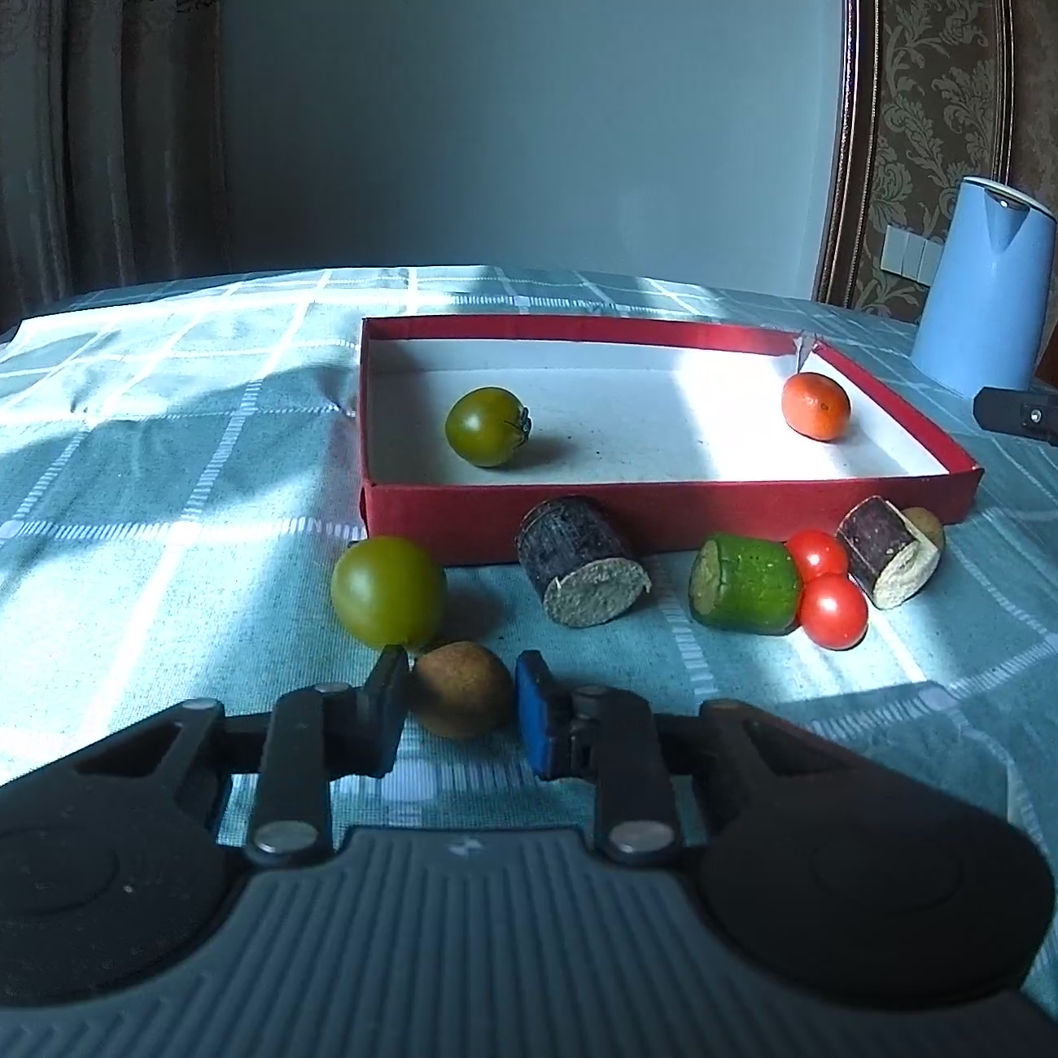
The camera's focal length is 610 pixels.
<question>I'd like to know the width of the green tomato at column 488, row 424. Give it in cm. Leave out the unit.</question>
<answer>3.5</answer>
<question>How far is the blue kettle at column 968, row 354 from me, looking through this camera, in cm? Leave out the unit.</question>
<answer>43.1</answer>
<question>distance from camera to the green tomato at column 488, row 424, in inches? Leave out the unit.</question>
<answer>9.8</answer>
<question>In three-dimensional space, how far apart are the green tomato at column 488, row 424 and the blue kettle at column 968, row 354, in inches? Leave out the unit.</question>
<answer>21.1</answer>
